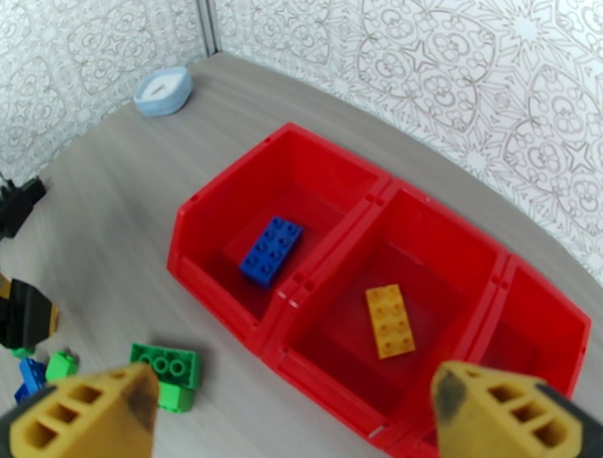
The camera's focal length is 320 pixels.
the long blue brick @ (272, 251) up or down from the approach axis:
Down.
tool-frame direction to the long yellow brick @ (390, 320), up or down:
Down.
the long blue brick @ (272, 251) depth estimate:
29 cm.
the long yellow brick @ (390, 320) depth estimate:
26 cm.
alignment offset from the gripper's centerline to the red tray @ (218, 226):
Left: 8 cm, down: 5 cm.
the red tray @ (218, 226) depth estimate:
29 cm.
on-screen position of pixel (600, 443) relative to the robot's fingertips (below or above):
Below.
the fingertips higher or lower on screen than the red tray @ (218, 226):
Lower.
